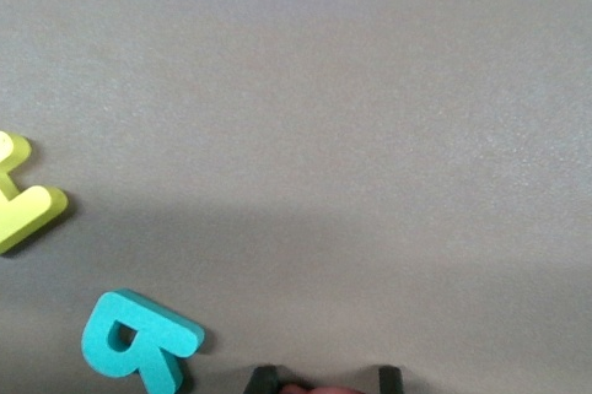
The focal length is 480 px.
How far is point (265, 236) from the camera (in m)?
0.155
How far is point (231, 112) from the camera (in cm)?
15.4
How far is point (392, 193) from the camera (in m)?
0.155
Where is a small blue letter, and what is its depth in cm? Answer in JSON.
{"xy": [166, 336], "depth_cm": 14.7}
